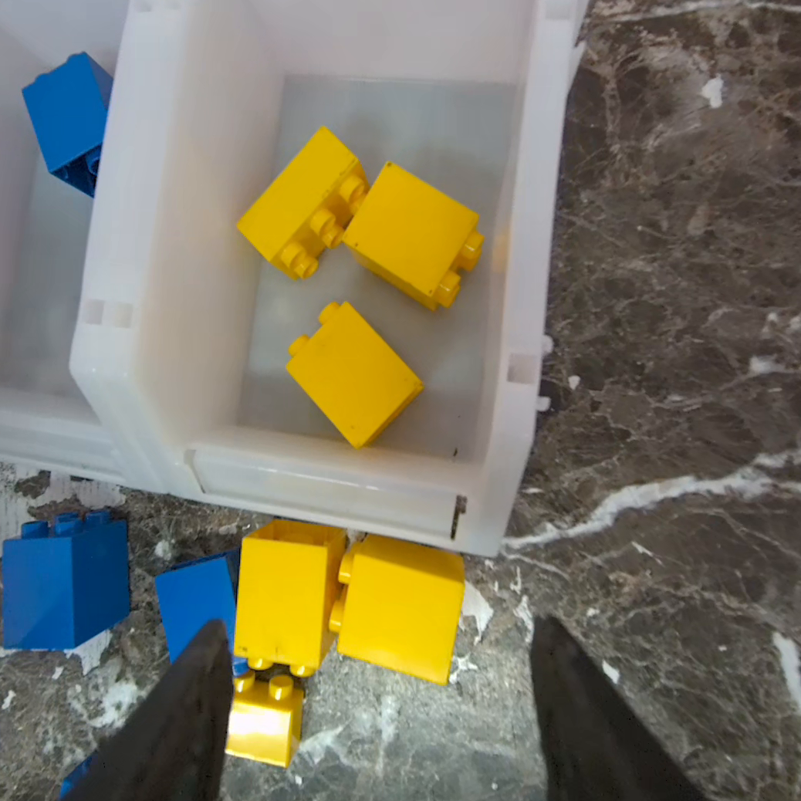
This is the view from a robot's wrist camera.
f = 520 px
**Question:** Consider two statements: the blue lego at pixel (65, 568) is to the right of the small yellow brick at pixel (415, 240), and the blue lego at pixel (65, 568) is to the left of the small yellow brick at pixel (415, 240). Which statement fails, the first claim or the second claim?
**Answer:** The first claim

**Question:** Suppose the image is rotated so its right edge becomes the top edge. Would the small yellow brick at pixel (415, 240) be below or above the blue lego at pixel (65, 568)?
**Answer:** Above

